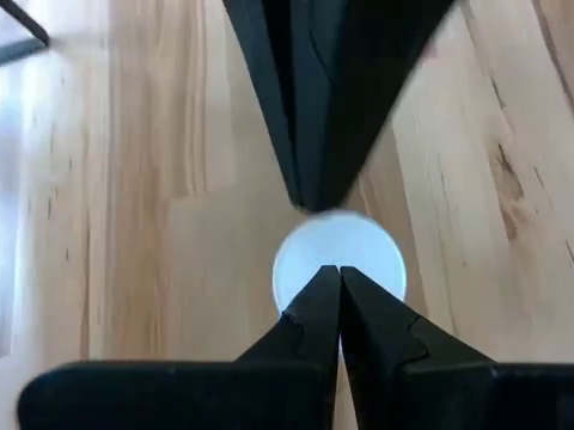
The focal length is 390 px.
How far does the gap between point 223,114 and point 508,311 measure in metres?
0.181

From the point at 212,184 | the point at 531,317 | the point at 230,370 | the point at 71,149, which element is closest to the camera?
the point at 230,370

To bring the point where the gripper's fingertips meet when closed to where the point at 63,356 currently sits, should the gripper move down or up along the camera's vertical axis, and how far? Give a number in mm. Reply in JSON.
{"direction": "down", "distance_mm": 55}

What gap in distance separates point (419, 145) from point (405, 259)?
6.1cm

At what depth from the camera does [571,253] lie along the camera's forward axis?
174 mm

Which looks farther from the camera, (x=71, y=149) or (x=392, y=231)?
(x=71, y=149)

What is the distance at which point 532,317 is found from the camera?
0.171 meters

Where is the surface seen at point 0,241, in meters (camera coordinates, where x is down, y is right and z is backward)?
(0.016, -0.167, -0.234)

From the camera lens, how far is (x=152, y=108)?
0.234 m

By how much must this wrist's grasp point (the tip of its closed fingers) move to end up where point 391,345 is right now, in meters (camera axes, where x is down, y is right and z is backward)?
(0.001, 0.000, 0.046)

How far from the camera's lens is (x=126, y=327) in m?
0.207

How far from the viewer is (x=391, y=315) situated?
7.2 cm

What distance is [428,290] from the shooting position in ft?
0.599

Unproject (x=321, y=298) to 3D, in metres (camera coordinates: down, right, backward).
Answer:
(0.017, 0.007, -0.081)

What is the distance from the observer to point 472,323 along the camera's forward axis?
6.92 inches

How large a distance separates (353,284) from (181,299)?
0.139 m

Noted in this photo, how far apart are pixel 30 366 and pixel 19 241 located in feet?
0.230

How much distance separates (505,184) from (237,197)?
13.8 cm

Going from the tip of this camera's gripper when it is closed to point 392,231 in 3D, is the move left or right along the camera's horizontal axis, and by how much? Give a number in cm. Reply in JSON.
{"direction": "right", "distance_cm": 3.7}

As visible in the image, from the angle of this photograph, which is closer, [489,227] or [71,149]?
[489,227]

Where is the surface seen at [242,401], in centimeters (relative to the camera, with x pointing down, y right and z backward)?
(1.7, -0.4, -3.5)

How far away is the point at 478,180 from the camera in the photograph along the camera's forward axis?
0.189 metres

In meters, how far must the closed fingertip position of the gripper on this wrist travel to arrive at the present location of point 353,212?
0.093

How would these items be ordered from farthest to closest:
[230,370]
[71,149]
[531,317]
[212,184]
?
[71,149], [212,184], [531,317], [230,370]

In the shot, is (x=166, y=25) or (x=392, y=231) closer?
(x=392, y=231)

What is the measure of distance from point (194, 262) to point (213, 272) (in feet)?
0.041

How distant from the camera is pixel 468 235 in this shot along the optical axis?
0.605 ft
